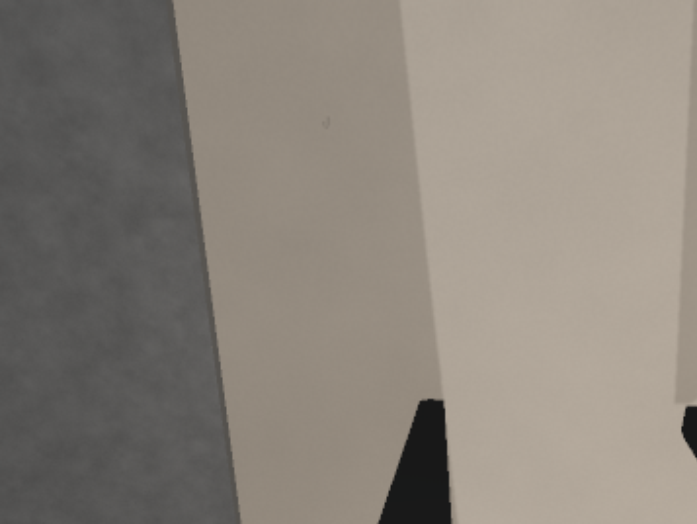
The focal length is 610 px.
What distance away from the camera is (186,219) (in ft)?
3.535

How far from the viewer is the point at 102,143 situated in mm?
1043

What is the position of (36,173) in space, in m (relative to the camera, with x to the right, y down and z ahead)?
(-0.523, -0.150, 1.073)

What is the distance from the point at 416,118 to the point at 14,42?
1081mm

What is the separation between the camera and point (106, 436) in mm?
1264

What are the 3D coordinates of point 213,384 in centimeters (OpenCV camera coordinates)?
(-25.6, 23.4, 119.5)

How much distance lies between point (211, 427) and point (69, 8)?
2.549ft

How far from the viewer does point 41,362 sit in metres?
1.212

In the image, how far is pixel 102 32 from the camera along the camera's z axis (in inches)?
38.49

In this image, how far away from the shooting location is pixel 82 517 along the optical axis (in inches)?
53.02

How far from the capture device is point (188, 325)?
1153 mm

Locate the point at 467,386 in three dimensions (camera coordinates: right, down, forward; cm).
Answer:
(2.6, 2.7, 13.0)

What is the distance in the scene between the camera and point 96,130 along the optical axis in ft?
3.397

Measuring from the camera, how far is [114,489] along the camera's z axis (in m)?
1.312
